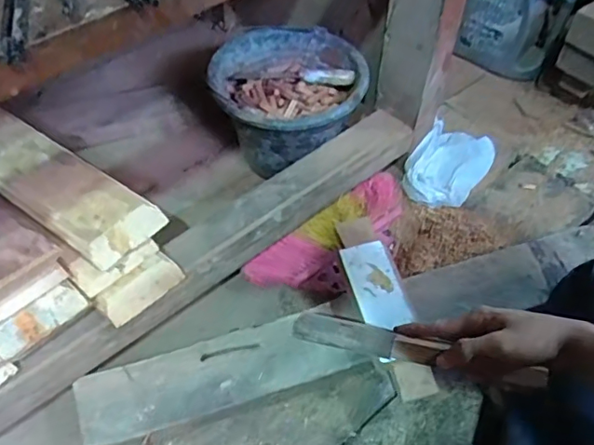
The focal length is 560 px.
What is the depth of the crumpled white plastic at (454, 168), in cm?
96.4
